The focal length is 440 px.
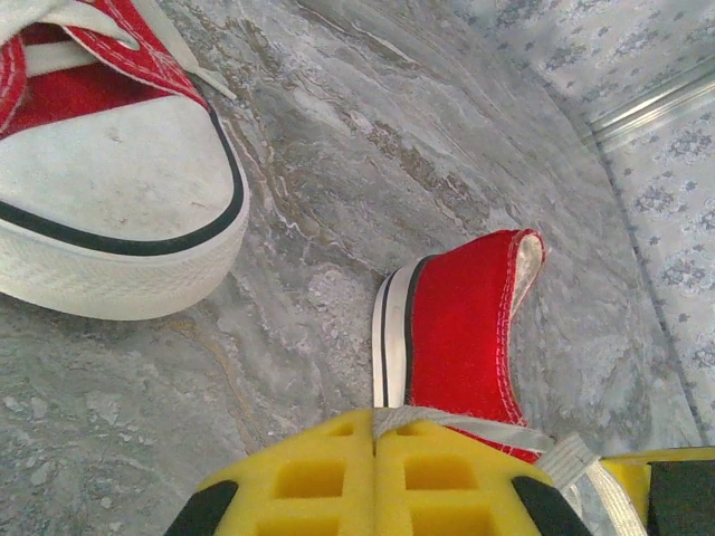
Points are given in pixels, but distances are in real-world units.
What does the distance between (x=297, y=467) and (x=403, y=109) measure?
0.889ft

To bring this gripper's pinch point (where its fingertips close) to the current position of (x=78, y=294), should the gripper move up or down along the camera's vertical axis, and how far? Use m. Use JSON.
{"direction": "up", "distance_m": 0.029}

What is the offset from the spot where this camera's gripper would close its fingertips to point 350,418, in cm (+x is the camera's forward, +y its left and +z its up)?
(-0.9, 0.4, 0.6)

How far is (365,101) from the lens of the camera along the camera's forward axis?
27.2 centimetres

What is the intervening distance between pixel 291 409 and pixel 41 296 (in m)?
0.094

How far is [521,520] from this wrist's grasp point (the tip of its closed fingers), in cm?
4.4

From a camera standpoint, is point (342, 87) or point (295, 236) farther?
point (342, 87)

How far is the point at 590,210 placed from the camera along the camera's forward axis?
51.0cm

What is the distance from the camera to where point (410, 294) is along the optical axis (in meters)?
0.197

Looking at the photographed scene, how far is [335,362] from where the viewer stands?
190mm

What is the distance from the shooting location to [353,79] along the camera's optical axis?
10.62 inches

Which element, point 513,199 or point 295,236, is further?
point 513,199

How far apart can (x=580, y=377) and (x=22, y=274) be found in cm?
36.3

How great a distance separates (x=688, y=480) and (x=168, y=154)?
24.1cm

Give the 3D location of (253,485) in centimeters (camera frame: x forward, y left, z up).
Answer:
(6.3, 1.6, -3.1)

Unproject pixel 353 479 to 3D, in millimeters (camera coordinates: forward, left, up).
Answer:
(64, 1, -31)

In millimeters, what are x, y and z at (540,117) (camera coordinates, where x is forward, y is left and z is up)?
(500, -203, 173)

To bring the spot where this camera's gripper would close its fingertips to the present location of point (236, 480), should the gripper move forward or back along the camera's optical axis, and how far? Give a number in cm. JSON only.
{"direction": "back", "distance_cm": 2.9}

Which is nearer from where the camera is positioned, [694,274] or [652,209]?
[694,274]

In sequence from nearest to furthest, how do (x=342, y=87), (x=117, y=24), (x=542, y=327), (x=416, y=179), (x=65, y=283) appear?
(x=65, y=283)
(x=117, y=24)
(x=342, y=87)
(x=416, y=179)
(x=542, y=327)

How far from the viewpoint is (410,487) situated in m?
0.071

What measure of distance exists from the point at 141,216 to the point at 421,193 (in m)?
0.197

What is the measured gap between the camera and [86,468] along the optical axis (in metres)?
0.120

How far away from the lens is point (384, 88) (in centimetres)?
29.1

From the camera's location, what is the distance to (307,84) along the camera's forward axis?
0.783ft

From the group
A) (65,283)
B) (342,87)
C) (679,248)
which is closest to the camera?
(65,283)
